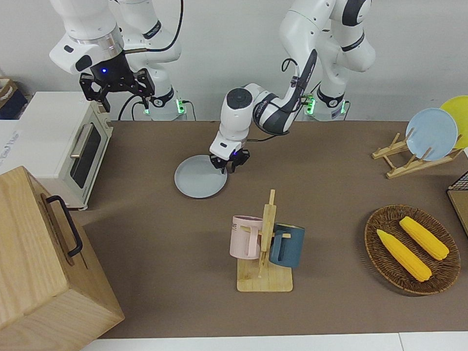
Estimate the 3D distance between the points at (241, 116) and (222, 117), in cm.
6.1
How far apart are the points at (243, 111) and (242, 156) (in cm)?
26.2
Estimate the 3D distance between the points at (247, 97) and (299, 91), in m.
0.152
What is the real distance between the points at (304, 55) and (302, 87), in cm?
8.4
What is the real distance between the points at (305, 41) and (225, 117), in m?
0.298
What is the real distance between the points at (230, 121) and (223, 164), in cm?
23.2
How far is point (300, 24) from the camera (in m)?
0.794
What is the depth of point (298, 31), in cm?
79.9
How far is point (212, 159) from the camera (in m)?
0.988
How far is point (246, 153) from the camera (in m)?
1.024
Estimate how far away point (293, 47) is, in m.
0.813
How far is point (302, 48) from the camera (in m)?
0.808
